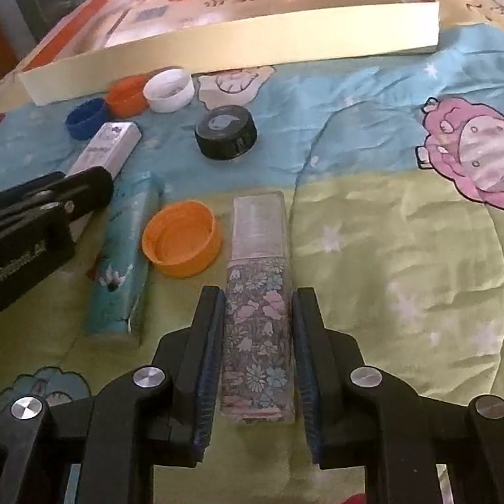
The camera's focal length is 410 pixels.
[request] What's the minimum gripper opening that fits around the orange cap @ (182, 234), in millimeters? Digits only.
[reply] 30
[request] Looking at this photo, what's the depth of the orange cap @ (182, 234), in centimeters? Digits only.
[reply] 15.6
